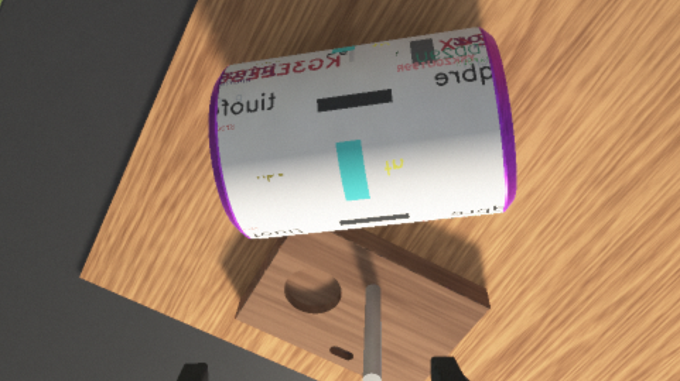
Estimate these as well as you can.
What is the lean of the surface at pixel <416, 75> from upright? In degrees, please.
about 32°
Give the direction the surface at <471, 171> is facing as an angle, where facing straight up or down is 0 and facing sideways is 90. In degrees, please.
about 1°
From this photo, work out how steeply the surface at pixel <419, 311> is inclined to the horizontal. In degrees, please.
about 0°
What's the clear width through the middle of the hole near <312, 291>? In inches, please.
about 1.2 in
